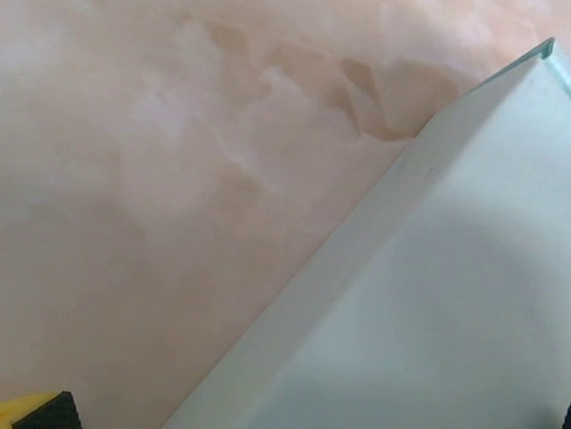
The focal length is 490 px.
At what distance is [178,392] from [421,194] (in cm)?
6.6

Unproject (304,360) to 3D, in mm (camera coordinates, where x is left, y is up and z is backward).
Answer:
(-3, -24, -79)

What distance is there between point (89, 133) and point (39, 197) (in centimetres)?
1.7

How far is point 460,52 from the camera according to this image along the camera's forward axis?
15.0 centimetres

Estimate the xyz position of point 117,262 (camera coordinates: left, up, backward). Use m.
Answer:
(0.036, -0.010, -0.105)

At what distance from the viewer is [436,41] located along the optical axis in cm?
14.7

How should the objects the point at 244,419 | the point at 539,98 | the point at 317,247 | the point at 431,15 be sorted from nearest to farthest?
the point at 244,419 → the point at 539,98 → the point at 317,247 → the point at 431,15

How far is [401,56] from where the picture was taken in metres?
0.141

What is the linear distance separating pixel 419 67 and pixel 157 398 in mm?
113

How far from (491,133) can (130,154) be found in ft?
0.250

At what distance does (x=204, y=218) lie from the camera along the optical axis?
0.373ft

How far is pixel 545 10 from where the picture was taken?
167 millimetres

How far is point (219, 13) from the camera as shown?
0.405ft

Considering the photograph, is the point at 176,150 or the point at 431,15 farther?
the point at 431,15

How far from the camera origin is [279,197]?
12.1 cm

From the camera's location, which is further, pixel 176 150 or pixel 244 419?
pixel 176 150

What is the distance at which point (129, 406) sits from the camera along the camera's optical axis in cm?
10.1

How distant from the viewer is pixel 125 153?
11.0 cm

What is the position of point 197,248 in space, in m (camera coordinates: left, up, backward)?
(0.020, -0.008, -0.112)

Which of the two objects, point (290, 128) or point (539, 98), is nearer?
point (539, 98)

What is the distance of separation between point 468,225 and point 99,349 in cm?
7.8

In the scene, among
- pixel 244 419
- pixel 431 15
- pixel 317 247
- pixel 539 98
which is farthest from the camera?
pixel 431 15

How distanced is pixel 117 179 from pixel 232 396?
0.053 meters
